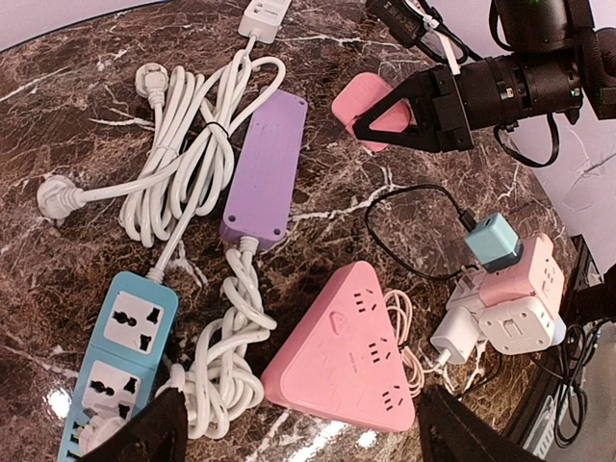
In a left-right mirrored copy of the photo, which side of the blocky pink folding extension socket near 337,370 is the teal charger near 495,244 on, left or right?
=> Left.
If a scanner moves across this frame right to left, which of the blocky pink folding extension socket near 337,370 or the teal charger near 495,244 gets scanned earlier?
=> The teal charger.
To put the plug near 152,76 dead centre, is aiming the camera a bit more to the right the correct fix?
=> No.
